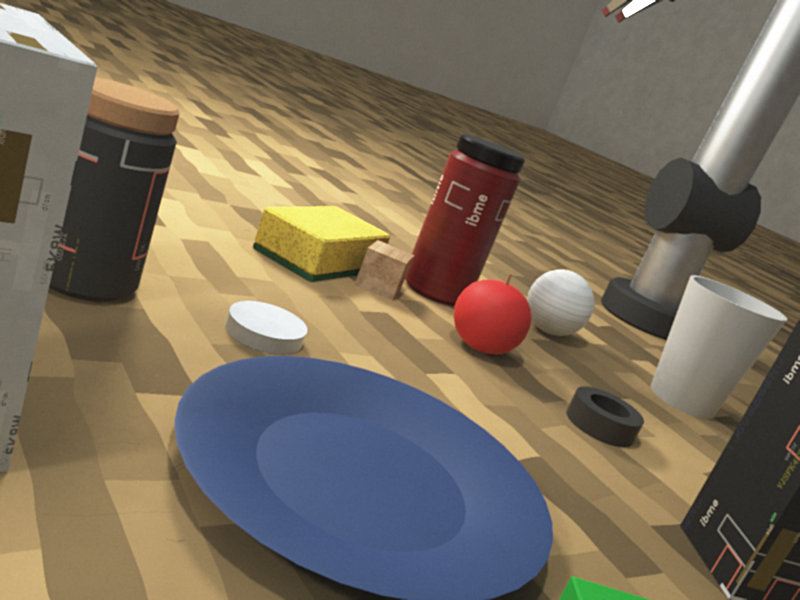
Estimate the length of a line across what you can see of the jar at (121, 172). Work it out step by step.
Actual size ~ 13.2 cm
Opposite edges: (93, 300), (140, 89)
Size in the image = sqrt((140 - 93)**2 + (300 - 89)**2) = 216 px
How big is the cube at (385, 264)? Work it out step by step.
Actual size ~ 4.5 cm
Opposite edges: (374, 292), (393, 247)
Size in the image = sqrt((393 - 374)**2 + (292 - 247)**2) = 49 px
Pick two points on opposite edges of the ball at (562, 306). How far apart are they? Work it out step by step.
Actual size ~ 6.3 cm
Opposite edges: (553, 271), (569, 334)
Size in the image = sqrt((569 - 553)**2 + (334 - 271)**2) = 65 px
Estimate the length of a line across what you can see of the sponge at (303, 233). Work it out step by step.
Actual size ~ 10.1 cm
Opposite edges: (263, 212), (361, 264)
Size in the image = sqrt((361 - 263)**2 + (264 - 212)**2) = 111 px
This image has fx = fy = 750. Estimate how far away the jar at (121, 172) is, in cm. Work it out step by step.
Depth = focal length * actual size / size in the image = 750 * 13.2 / 216 = 45.8 cm
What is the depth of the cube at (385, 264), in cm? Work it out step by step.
Depth = focal length * actual size / size in the image = 750 * 4.5 / 49 = 68.9 cm
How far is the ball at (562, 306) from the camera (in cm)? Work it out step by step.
Depth = focal length * actual size / size in the image = 750 * 6.3 / 65 = 72.7 cm
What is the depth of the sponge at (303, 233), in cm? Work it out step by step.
Depth = focal length * actual size / size in the image = 750 * 10.1 / 111 = 68.2 cm
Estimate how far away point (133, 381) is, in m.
0.401
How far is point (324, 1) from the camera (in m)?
3.696
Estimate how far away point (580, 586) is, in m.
0.245
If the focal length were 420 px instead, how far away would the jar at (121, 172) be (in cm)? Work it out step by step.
Depth = focal length * actual size / size in the image = 420 * 13.2 / 216 = 25.7 cm
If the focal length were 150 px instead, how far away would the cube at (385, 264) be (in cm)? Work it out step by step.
Depth = focal length * actual size / size in the image = 150 * 4.5 / 49 = 13.8 cm
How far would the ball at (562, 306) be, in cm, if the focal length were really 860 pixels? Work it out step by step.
Depth = focal length * actual size / size in the image = 860 * 6.3 / 65 = 83.4 cm
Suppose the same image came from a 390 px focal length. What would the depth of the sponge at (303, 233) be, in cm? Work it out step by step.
Depth = focal length * actual size / size in the image = 390 * 10.1 / 111 = 35.5 cm
